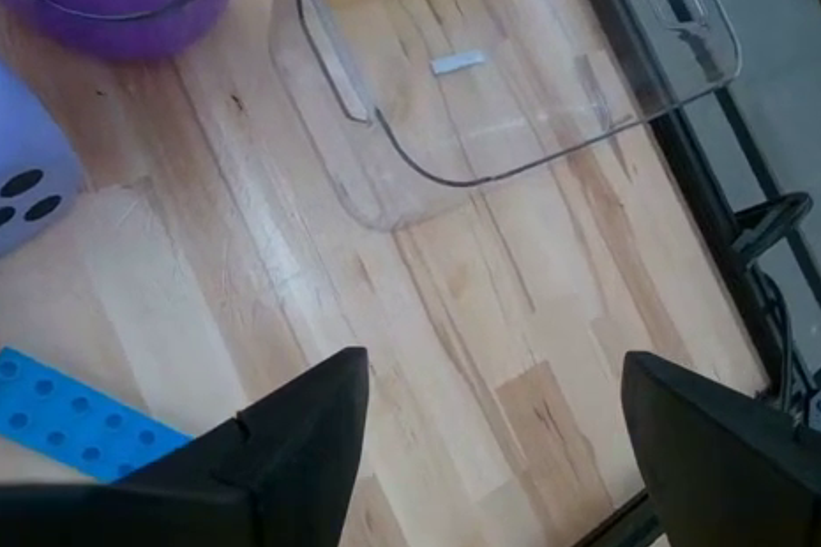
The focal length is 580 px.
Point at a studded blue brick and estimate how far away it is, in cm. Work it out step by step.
Pixel: (29, 403)
Endpoints: (57, 459), (89, 387)
Apparent span = sqrt((89 - 57)**2 + (459 - 387)**2) = 79 px
Real span ~ 3.3 cm
Distance = focal length * real span / apparent span = 580 * 3.3 / 79 = 24.2 cm
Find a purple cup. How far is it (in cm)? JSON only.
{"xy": [128, 6], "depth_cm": 23.3}
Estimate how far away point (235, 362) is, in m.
0.30
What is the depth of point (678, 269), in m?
0.44
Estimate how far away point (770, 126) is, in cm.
195.9
